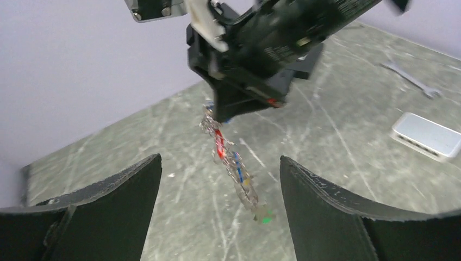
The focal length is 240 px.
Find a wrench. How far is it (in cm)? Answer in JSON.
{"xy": [431, 92], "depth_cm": 54.7}
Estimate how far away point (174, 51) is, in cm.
64.7
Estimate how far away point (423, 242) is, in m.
0.043
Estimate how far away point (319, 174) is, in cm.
46.5
